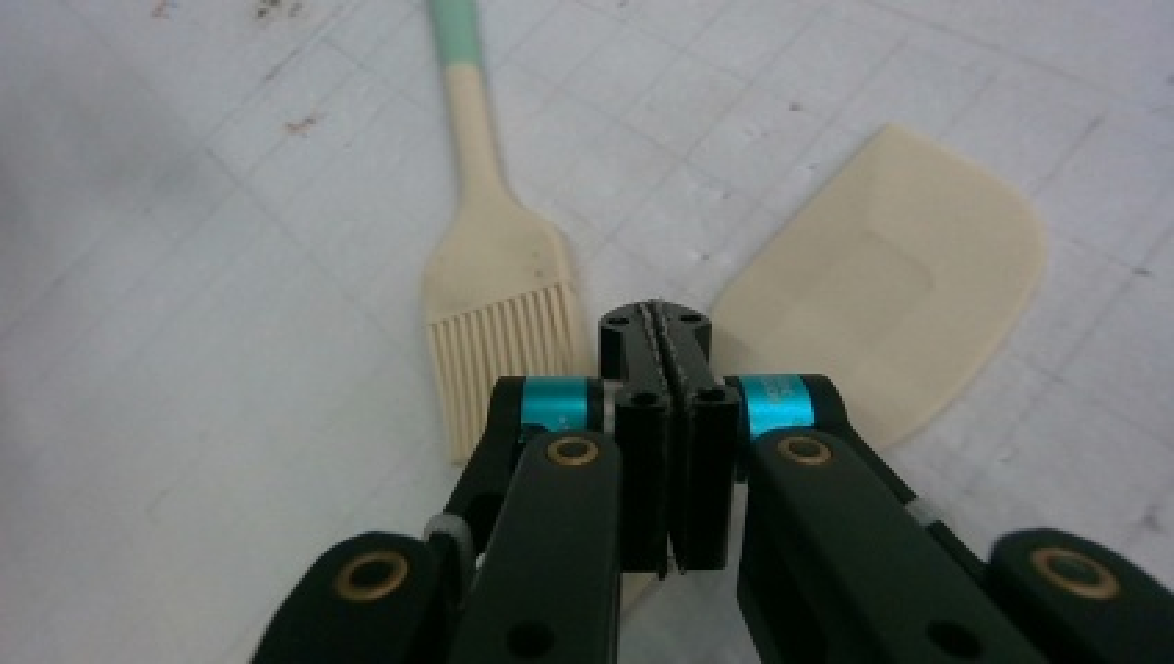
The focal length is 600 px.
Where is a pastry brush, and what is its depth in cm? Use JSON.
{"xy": [494, 297], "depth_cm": 12.0}
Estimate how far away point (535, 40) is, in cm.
15.5
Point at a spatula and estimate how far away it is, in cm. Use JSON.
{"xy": [901, 278], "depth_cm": 10.8}
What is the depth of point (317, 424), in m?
0.13
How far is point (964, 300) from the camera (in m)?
0.10
